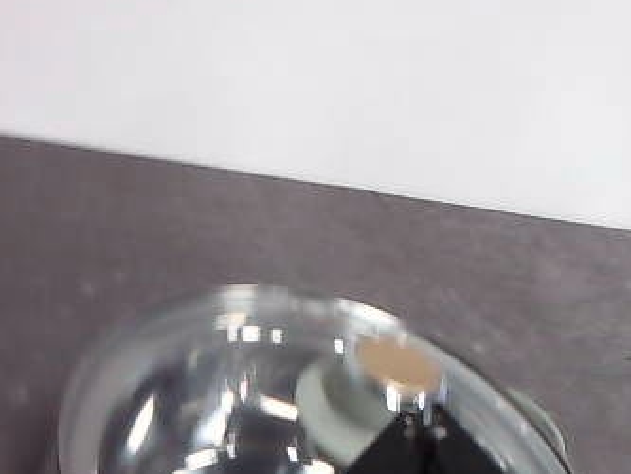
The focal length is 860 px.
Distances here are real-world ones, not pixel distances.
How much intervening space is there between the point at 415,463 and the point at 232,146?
2.608 ft

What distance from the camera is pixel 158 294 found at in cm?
65.8

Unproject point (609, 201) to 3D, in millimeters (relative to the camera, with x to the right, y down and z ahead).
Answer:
(374, -46, 1067)

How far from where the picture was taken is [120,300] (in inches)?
25.23

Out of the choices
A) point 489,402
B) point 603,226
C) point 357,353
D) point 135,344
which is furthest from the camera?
point 603,226

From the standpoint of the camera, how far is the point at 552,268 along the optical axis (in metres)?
0.914

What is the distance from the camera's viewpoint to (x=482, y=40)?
2.960 ft

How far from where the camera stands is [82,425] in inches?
13.54

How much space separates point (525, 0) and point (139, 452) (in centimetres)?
67.2

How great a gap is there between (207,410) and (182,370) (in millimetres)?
33

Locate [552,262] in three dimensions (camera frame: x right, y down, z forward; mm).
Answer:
(261, 28, 929)

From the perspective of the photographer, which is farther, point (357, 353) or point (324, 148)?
point (324, 148)

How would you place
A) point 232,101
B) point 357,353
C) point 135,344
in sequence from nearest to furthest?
1. point 357,353
2. point 135,344
3. point 232,101

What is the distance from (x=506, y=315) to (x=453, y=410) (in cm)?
35.5

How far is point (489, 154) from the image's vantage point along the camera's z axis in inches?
38.55

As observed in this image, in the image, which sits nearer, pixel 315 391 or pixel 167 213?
pixel 315 391

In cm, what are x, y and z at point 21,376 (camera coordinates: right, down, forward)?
(-17.7, 8.5, 55.0)

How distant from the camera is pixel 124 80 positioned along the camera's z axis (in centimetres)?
82.3

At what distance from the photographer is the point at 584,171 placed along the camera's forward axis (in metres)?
1.031

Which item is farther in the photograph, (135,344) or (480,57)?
(480,57)

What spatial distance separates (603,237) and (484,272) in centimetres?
26.0

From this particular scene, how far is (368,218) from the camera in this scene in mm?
879

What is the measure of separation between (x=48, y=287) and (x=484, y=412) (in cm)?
33.2
